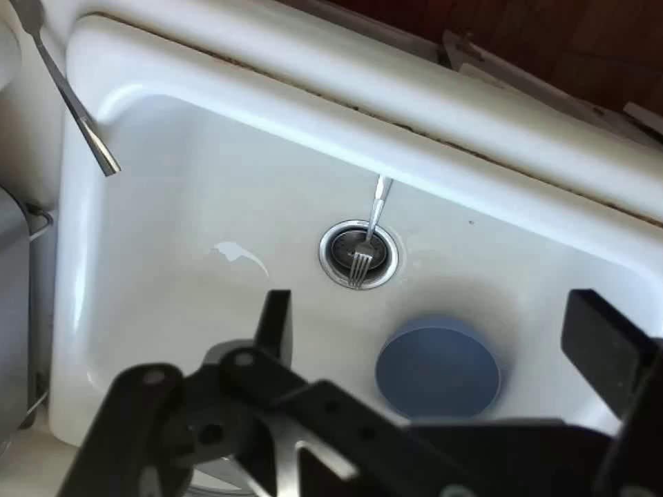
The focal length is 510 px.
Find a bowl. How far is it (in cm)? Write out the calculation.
Location: (438, 373)
Edges: (375, 366), (500, 366)
Span in pixels = 500 - 375 = 125 px
Real span ≈ 17.3 cm
Depth = focal length × real span / span in pixels = 510 × 17.3 / 125 = 70.6 cm
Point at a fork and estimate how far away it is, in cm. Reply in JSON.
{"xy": [74, 104], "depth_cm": 45.1}
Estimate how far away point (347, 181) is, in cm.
67.2
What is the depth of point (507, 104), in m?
0.418
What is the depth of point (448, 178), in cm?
43.0
